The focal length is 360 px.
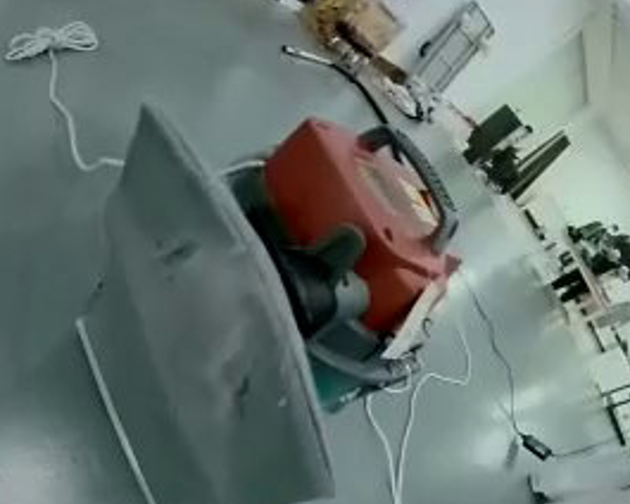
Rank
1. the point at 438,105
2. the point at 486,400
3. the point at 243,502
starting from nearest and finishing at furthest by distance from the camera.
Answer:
1. the point at 243,502
2. the point at 486,400
3. the point at 438,105

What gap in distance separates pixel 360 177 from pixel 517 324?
2.02m

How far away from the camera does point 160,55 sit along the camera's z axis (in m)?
1.14

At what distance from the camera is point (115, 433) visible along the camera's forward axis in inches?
16.75

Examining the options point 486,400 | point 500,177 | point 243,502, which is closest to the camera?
point 243,502

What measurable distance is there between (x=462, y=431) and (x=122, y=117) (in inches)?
49.51

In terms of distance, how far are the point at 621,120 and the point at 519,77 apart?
2.98m

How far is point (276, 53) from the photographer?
72.44 inches

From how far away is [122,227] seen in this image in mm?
284

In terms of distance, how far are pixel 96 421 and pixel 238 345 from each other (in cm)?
38.4

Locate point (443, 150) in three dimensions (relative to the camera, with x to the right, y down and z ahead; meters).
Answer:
(1.136, -0.960, 3.241)

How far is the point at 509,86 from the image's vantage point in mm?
4630

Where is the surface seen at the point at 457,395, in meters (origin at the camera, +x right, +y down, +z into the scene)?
(0.460, 0.444, 1.020)

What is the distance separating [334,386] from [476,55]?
4.33m

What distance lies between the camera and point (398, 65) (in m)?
3.48

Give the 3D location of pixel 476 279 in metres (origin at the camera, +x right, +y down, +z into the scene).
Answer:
(0.844, 0.113, 1.783)

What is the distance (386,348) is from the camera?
30.8 cm

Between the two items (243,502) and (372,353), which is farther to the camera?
(372,353)

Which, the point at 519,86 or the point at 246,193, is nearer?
the point at 246,193

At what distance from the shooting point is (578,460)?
0.92 meters

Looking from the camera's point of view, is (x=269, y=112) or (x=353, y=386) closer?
(x=353, y=386)

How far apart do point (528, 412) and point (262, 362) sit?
1660 mm

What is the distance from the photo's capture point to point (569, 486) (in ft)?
2.90
